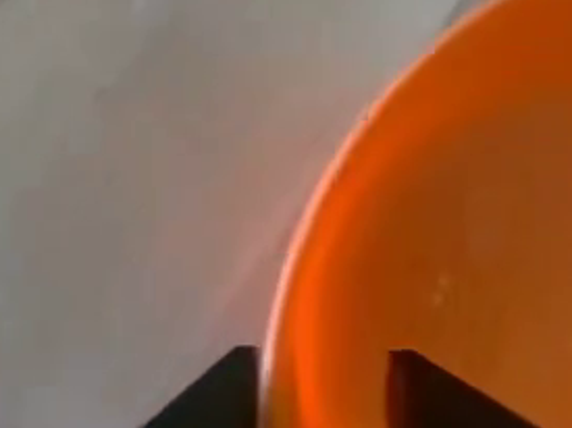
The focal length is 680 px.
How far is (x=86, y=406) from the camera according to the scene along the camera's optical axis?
0.414ft

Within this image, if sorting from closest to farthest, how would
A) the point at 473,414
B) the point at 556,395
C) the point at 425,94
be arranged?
the point at 473,414 → the point at 425,94 → the point at 556,395

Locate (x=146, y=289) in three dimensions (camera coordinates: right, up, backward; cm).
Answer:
(-2.6, -1.4, -12.7)

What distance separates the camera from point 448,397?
8.5 cm

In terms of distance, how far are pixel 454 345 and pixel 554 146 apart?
0.039m

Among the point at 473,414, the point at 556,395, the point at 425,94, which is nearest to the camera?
the point at 473,414

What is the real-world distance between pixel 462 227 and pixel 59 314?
0.249 ft

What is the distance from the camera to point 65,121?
4.86 inches

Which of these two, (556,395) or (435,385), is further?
(556,395)

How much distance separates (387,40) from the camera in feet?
0.426

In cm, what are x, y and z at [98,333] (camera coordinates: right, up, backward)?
(-3.6, -2.3, -12.6)

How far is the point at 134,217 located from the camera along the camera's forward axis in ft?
0.412

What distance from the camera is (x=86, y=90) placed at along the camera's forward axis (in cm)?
12.4

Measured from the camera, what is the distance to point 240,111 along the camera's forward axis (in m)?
0.127

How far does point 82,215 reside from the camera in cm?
12.4

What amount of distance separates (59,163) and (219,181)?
0.097ft

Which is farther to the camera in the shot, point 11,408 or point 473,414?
point 11,408

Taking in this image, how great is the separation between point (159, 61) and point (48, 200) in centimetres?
3.3

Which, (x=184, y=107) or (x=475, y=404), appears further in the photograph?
(x=184, y=107)

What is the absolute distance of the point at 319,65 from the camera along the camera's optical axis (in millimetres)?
128

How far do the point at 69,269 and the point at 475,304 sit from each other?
75 millimetres

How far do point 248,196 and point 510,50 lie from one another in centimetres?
5.2

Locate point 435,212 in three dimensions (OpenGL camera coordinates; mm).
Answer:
(26, 0, -119)
